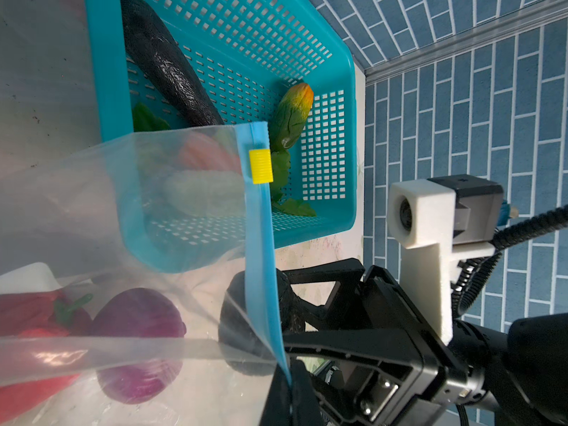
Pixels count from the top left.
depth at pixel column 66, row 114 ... 209 mm
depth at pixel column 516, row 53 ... 579 mm
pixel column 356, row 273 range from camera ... 167 mm
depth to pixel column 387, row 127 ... 762 mm
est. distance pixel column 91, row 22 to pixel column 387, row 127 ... 771 mm
